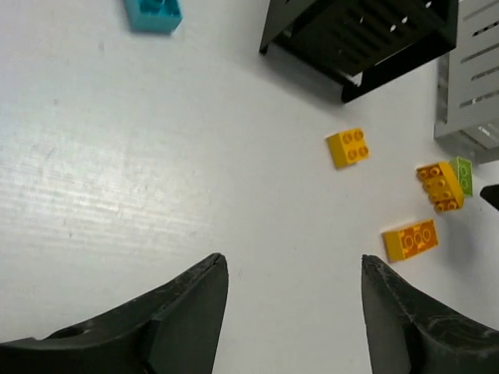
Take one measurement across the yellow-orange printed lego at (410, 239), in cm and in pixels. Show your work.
Physical size ≈ 3.1 cm
Opposite edges: (407, 226), (415, 254)
Size in the image = √((415 - 407)² + (254 - 226)²) = 29 px
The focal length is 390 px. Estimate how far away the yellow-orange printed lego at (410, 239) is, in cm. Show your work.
Distance from the camera = focal length × physical size / size in the image = 390 × 3.1 / 29 = 41.7 cm
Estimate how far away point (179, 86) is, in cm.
30.1
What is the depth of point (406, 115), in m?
0.47
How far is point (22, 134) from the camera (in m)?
0.24
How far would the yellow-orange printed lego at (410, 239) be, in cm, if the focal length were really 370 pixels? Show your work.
Distance from the camera = focal length × physical size / size in the image = 370 × 3.1 / 29 = 39.6 cm
